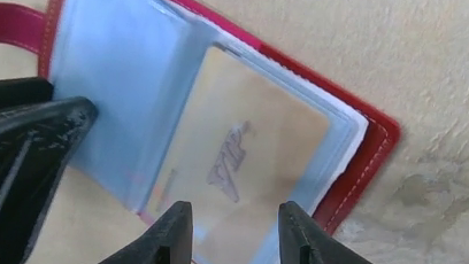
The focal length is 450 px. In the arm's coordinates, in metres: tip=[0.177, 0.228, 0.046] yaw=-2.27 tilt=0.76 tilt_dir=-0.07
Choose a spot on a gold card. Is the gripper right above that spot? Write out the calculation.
Gold card: pixel (247, 139)
Spot straight below the gripper: (271, 185)
Gap right in the image ~ -0.010 m
Gap up in the image ~ 0.016 m
Image right, in the arm's axes = (cos(yaw), sin(yaw)) = (cos(-2.27), sin(-2.27)) = (-0.644, -0.765)
Image up, in the arm's axes = (-sin(yaw), cos(yaw)) = (0.765, -0.644)
Move = gap right * image right + gap up * image up = -0.010 * (-0.644, -0.765) + 0.016 * (0.765, -0.644) = (0.019, -0.003) m
Target = tip + move = (0.177, 0.228) + (0.019, -0.003) = (0.196, 0.225) m
Length of the move = sqrt(0.019**2 + (-0.003)**2) = 0.019 m
Lined up (within 0.02 m)? 0.019 < 0.02, so yes
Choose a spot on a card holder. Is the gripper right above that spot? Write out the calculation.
Card holder: pixel (124, 41)
Spot straight below the gripper: (271, 185)
Gap right in the image ~ -0.064 m
Gap up in the image ~ 0.052 m
Image right, in the arm's axes = (cos(yaw), sin(yaw)) = (cos(-2.27), sin(-2.27)) = (-0.644, -0.765)
Image up, in the arm's axes = (-sin(yaw), cos(yaw)) = (0.765, -0.644)
Move = gap right * image right + gap up * image up = -0.064 * (-0.644, -0.765) + 0.052 * (0.765, -0.644) = (0.081, 0.015) m
Target = tip + move = (0.177, 0.228) + (0.081, 0.015) = (0.258, 0.243) m
Length of the move = sqrt(0.081**2 + 0.015**2) = 0.082 m
Lined up (within 0.02 m)? 0.082 >= 0.02, so no
